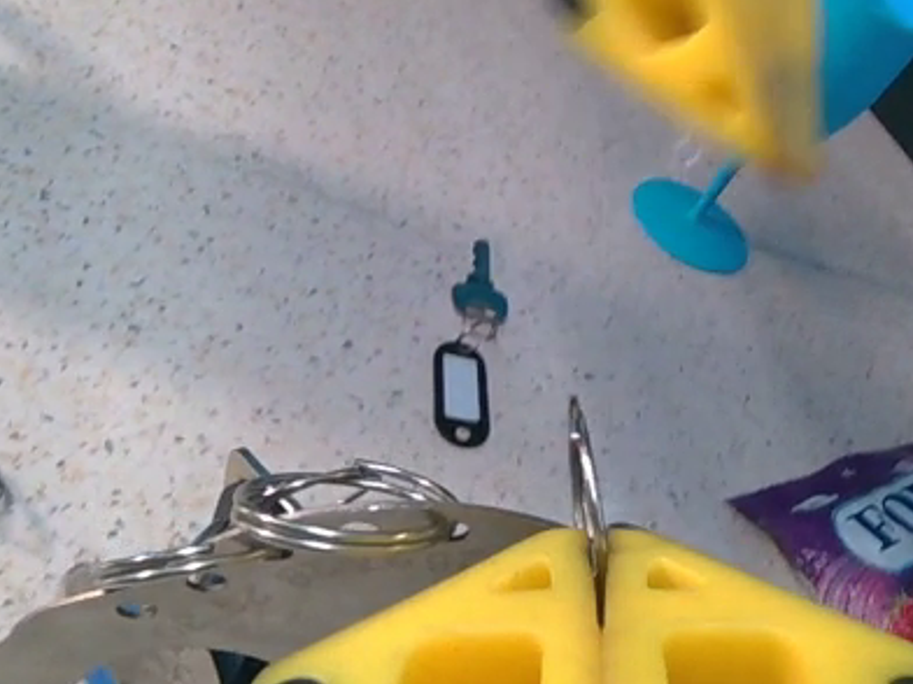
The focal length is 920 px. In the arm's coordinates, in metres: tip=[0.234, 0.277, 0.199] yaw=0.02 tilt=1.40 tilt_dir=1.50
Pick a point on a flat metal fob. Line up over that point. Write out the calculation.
Flat metal fob: pixel (54, 664)
Going straight down, the gripper lands: below the image
Offset right in the image ~ -0.052 m
Offset up in the image ~ 0.017 m
Image right, in the arm's axes = (cos(yaw), sin(yaw)) = (cos(0.02), sin(0.02)) = (1.000, 0.020)
Image up, in the arm's axes = (-sin(yaw), cos(yaw)) = (-0.020, 1.000)
Move = offset right * image right + offset up * image up = -0.052 * (1.000, 0.020) + 0.017 * (-0.020, 1.000) = (-0.052, 0.016) m
Goal = tip + move = (0.234, 0.277) + (-0.052, 0.016) = (0.182, 0.293) m
Length of the move = sqrt((-0.052)**2 + 0.016**2) = 0.054 m
Lined up before moving (within 0.02 m)? 0.054 >= 0.02, so no
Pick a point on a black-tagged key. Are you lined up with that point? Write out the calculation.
Black-tagged key: pixel (462, 385)
Going straight down, the gripper lands: below the image
Offset right in the image ~ 0.034 m
Offset up in the image ~ 0.196 m
Image right, in the arm's axes = (cos(yaw), sin(yaw)) = (cos(0.02), sin(0.02)) = (1.000, 0.020)
Image up, in the arm's axes = (-sin(yaw), cos(yaw)) = (-0.020, 1.000)
Move = offset right * image right + offset up * image up = 0.034 * (1.000, 0.020) + 0.196 * (-0.020, 1.000) = (0.030, 0.197) m
Goal = tip + move = (0.234, 0.277) + (0.030, 0.197) = (0.264, 0.474) m
Length of the move = sqrt(0.030**2 + 0.197**2) = 0.199 m
Lined up (within 0.02 m)? 0.199 >= 0.02, so no
